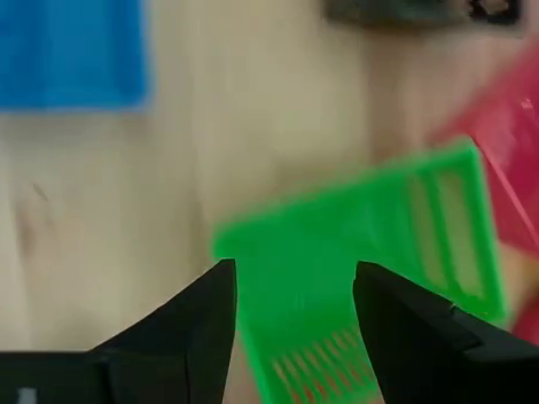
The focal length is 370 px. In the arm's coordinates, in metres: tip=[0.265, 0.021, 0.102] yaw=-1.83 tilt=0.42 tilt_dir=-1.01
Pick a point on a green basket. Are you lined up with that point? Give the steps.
Green basket: pixel (403, 219)
Where the gripper would land: (228, 230)
Error right in the image ≈ 0.114 m
Error up in the image ≈ 0.004 m
Image right, in the arm's axes = (cos(yaw), sin(yaw)) = (cos(-1.83), sin(-1.83)) = (-0.256, -0.967)
Image up, in the arm's axes = (-sin(yaw), cos(yaw)) = (0.967, -0.256)
Move = error right × image right + error up × image up = 0.114 × (-0.256, -0.967) + 0.004 × (0.967, -0.256) = (-0.025, -0.111) m
Goal = tip + move = (0.265, 0.021) + (-0.025, -0.111) = (0.240, -0.090) m
Distance to move = √((-0.025)² + (-0.111)²) = 0.114 m
Lined up (within 0.02 m)? 0.114 ≥ 0.02, so no
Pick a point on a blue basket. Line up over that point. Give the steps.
Blue basket: pixel (8, 55)
Where the gripper would land: (228, 230)
Error right in the image ≈ -0.108 m
Error up in the image ≈ 0.088 m
Image right, in the arm's axes = (cos(yaw), sin(yaw)) = (cos(-1.83), sin(-1.83)) = (-0.256, -0.967)
Image up, in the arm's axes = (-sin(yaw), cos(yaw)) = (0.967, -0.256)
Move = error right × image right + error up × image up = -0.108 × (-0.256, -0.967) + 0.088 × (0.967, -0.256) = (0.113, 0.082) m
Goal = tip + move = (0.265, 0.021) + (0.113, 0.082) = (0.378, 0.103) m
Distance to move = √(0.113² + 0.082²) = 0.140 m
Lined up already (within 0.02 m)? 0.140 ≥ 0.02, so no
